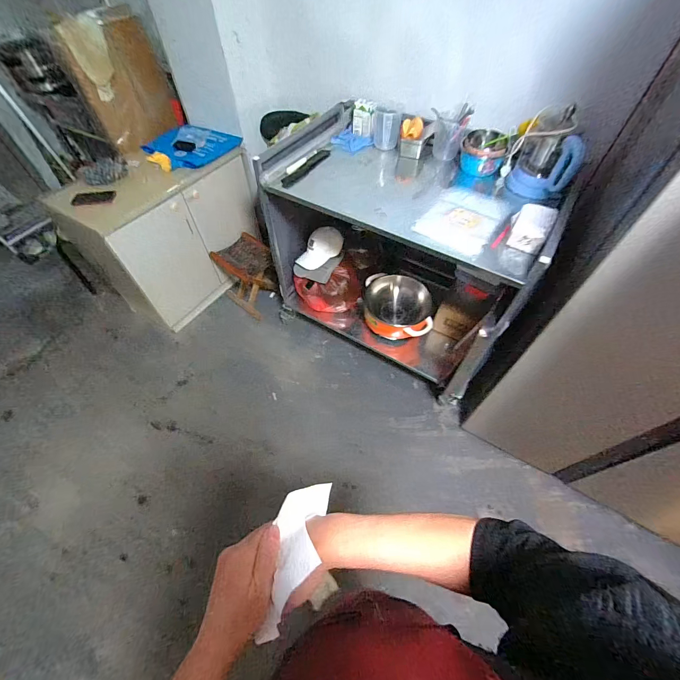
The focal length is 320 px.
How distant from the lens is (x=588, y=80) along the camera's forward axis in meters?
1.061

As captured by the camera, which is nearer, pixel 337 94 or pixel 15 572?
pixel 15 572

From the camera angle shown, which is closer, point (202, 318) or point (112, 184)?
point (112, 184)

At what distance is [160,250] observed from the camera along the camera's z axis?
5.433 feet

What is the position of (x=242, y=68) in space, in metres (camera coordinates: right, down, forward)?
(-0.470, -1.306, 1.550)

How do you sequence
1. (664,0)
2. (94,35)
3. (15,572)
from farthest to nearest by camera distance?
(94,35)
(15,572)
(664,0)

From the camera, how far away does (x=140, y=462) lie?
1454 mm

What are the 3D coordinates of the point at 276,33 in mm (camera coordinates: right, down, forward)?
(-298, -1444, 1517)

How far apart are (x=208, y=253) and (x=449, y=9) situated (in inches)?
59.34

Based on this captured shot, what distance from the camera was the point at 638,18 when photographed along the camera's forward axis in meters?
0.902

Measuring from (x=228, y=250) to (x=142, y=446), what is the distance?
44.82 inches

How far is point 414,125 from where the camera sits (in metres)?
1.257

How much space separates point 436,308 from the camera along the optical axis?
1.642 m

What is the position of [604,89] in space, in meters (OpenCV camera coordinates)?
(0.860, -0.812, 1.047)

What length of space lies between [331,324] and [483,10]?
4.340ft

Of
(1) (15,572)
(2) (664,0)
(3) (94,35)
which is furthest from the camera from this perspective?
(3) (94,35)

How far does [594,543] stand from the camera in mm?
1343

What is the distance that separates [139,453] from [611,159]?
2.217 meters

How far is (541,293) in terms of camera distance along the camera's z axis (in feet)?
4.501

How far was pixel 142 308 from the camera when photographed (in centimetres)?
181.4

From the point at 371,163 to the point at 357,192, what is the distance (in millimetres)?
134

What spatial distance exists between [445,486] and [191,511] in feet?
3.615
